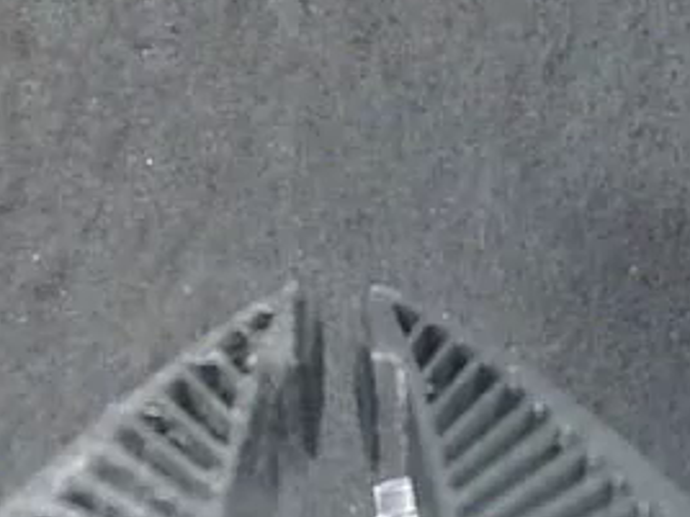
The depth of the point at 670,451 is 16.9 cm.
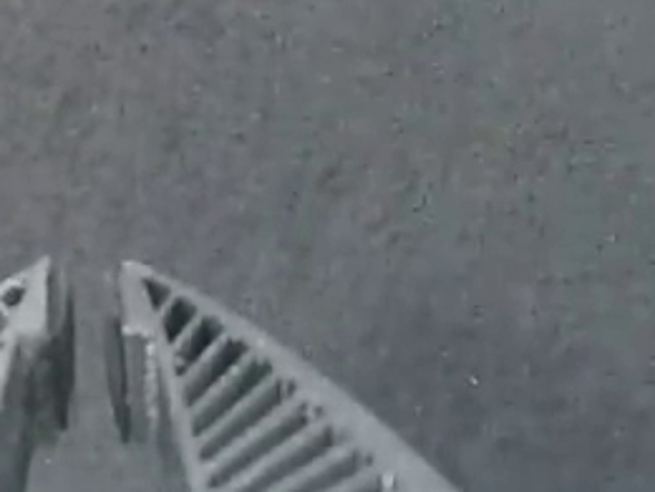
The depth of the point at 11,182 is 20.8 cm.
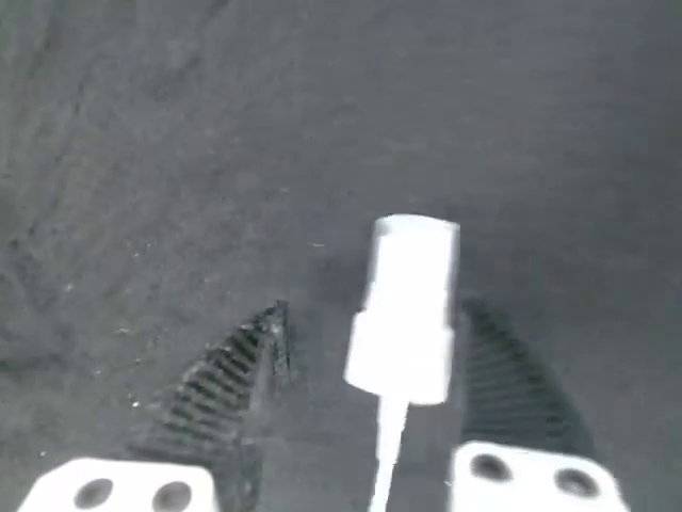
The depth of the point at 51,340 is 14.4 cm.
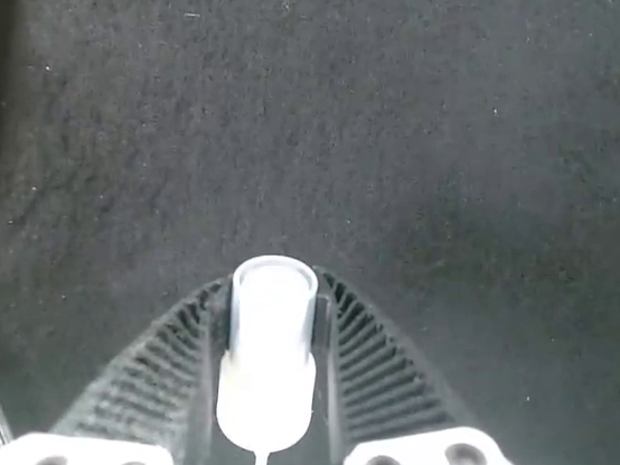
The depth of the point at 614,298 is 21.8 cm.
